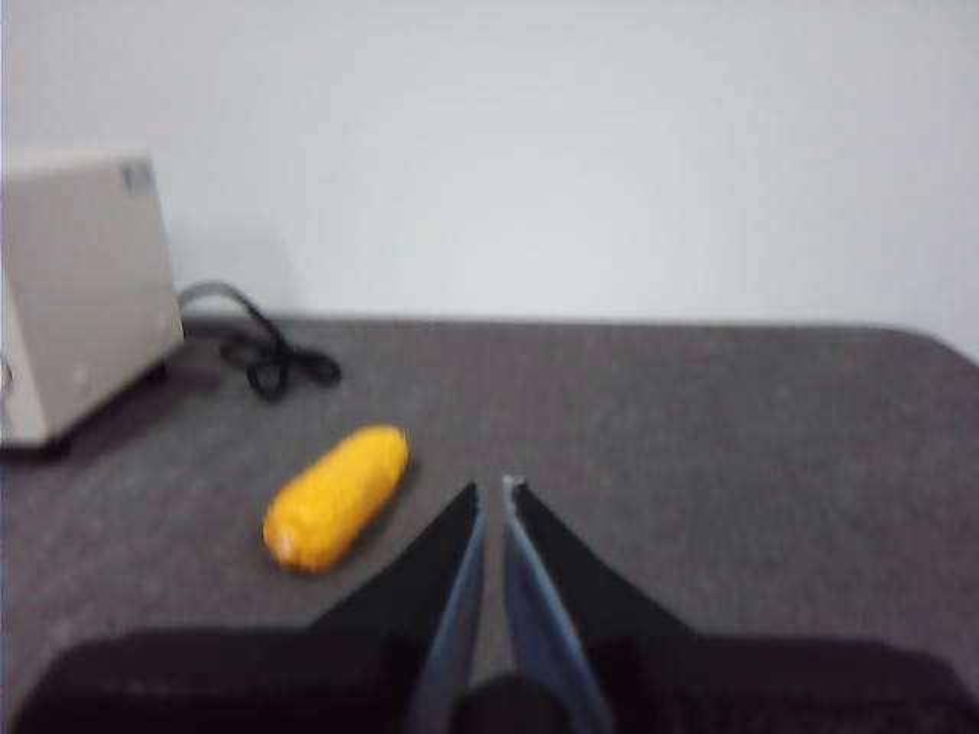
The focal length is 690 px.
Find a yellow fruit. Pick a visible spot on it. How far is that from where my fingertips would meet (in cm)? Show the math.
Where the fingertips would meet: pixel (500, 497), depth: about 13.4 cm
Yellow fruit: pixel (321, 511), depth: about 36.9 cm
Ahead = object depth - fingertip depth = 36.9 - 13.4 = 23.5 cm
Right of the fingertips: about -9.6 cm
Down from the fingertips: about 5.3 cm
Straight-line distance = sqrt(ahead^2 + right^2 + down^2) = sqrt(23.5^2 + (-9.6)^2 + 5.3^2) = 25.9 cm
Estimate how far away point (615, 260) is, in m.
0.781
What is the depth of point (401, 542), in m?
0.402
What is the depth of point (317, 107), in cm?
72.9
